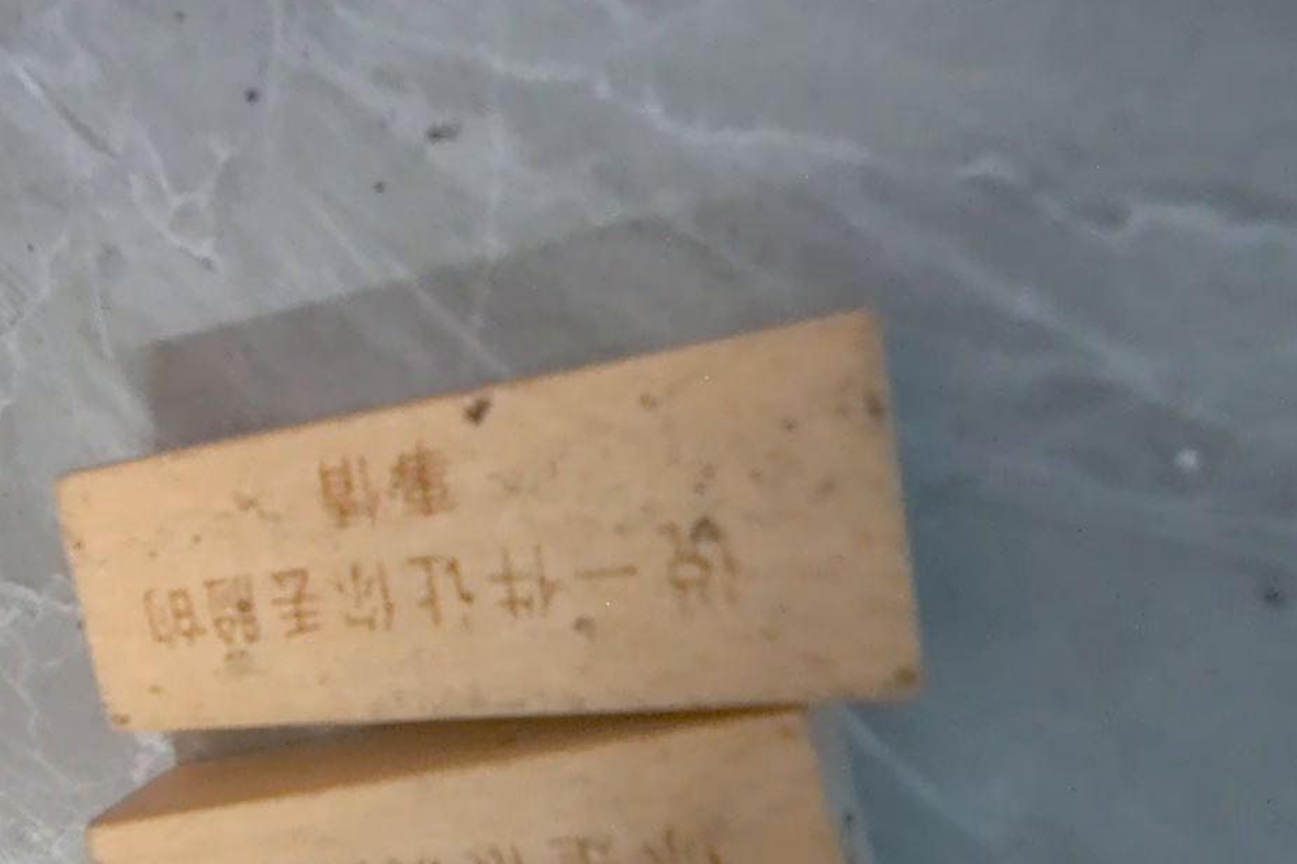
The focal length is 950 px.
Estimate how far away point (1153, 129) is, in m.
0.065
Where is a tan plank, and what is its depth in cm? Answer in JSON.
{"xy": [599, 539], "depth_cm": 7.0}
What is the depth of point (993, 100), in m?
0.068
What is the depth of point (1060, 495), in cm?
7.1
